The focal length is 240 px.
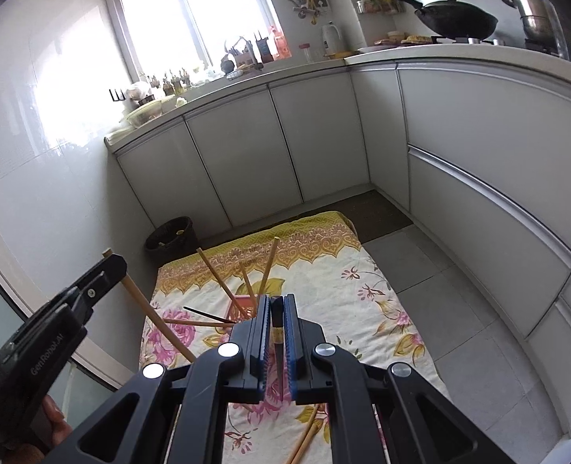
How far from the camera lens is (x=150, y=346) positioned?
1.594ft

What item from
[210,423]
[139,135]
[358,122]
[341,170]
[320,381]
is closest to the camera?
[210,423]

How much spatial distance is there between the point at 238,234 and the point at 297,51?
4.076ft

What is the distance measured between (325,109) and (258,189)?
0.51 m

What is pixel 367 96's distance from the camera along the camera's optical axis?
3.017 ft

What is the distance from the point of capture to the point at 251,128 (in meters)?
1.03

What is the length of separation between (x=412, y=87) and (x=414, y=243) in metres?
0.64

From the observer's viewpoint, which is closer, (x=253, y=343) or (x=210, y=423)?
(x=210, y=423)

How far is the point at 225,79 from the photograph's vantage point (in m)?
1.29

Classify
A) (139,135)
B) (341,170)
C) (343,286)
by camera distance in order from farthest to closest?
(341,170) → (139,135) → (343,286)

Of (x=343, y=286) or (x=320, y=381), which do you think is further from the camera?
(x=343, y=286)

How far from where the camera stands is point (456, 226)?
676 millimetres

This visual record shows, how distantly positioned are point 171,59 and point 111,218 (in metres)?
1.22

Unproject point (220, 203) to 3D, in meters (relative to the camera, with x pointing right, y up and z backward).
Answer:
(-0.325, 0.142, -1.189)

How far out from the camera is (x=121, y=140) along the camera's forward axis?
2.919 ft

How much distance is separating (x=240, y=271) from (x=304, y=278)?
6.91 inches

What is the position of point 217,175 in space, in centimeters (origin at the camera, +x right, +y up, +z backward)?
(-32.3, 26.9, -111.0)

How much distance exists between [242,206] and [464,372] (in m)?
1.18

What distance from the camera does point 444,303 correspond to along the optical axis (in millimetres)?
683

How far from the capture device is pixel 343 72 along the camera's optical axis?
947mm

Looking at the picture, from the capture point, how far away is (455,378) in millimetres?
473

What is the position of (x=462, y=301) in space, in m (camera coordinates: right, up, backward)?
(0.621, -0.232, -0.660)

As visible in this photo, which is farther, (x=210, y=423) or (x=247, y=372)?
(x=247, y=372)
